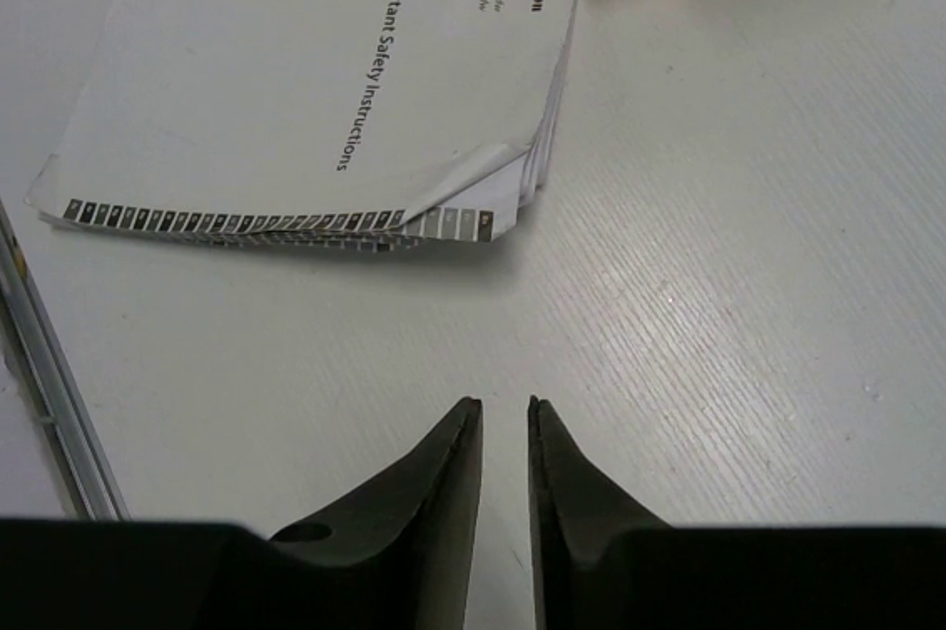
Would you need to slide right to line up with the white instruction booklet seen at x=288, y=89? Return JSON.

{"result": false}

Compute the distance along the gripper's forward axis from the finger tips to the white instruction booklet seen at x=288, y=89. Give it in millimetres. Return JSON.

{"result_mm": 233}

